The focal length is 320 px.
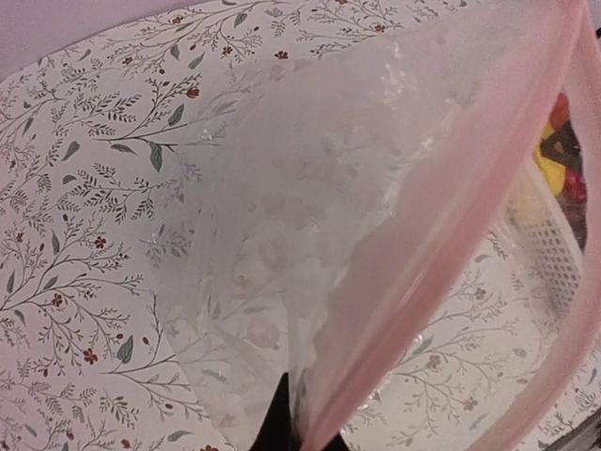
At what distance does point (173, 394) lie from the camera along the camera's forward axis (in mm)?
272

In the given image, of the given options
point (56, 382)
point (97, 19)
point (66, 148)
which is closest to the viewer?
point (56, 382)

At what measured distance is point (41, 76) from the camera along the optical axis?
14.00 inches

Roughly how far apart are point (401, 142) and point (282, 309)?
0.225 metres

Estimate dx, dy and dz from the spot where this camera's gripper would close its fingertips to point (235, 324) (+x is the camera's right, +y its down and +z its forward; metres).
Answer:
(-0.060, 0.047, 0.199)

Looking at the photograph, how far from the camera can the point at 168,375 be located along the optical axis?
0.277 m

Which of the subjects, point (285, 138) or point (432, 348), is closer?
point (432, 348)

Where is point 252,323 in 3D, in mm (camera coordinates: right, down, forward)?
(-44, 98, 297)

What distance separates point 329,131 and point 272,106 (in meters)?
0.071

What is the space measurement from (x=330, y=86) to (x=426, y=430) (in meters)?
0.407

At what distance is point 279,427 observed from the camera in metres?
0.063

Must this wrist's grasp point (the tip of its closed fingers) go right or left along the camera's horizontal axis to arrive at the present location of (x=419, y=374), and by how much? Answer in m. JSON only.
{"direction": "right", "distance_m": 0.122}

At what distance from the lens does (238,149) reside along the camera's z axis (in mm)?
333

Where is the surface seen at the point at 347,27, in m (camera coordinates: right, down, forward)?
(0.067, -0.260, 0.373)

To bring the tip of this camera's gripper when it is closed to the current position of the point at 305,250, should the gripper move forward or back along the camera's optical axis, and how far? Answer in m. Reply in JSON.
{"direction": "forward", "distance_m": 0.230}

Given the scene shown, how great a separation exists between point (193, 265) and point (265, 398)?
0.485 feet

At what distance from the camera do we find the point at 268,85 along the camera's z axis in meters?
0.349

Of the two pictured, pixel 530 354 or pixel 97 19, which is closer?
pixel 530 354

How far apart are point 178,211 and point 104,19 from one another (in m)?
0.343

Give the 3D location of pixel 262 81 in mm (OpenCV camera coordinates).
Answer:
(-41, -164, 349)

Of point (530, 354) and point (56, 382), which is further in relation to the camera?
point (530, 354)

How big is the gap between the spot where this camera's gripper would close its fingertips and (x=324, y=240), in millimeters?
238

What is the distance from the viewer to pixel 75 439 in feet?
0.823

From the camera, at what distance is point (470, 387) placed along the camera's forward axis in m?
0.278

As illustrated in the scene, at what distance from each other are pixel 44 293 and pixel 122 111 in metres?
0.240

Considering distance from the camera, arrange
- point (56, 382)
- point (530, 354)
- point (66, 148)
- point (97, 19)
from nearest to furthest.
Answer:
point (56, 382)
point (530, 354)
point (66, 148)
point (97, 19)

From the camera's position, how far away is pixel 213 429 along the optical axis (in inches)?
10.44
